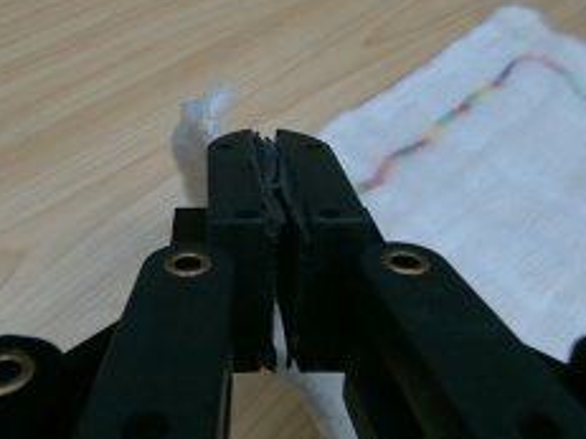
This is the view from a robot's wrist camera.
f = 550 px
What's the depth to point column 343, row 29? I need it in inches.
About 10.2 inches
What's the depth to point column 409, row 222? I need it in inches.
About 8.1 inches
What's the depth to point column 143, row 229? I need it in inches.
About 7.2 inches
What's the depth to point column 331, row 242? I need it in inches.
About 3.4 inches
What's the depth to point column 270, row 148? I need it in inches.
About 4.8 inches
